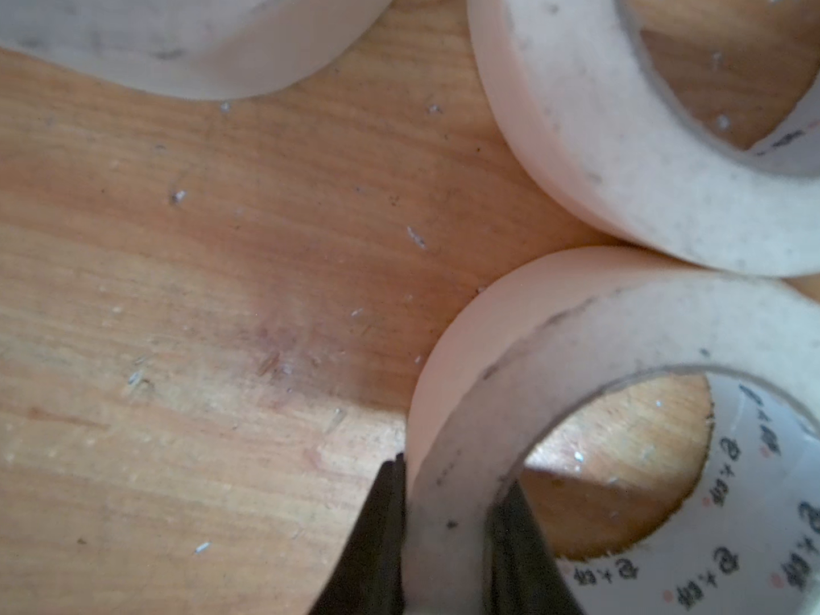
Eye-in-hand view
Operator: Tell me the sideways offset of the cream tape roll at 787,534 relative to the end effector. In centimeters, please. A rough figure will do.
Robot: Right 8 centimeters.
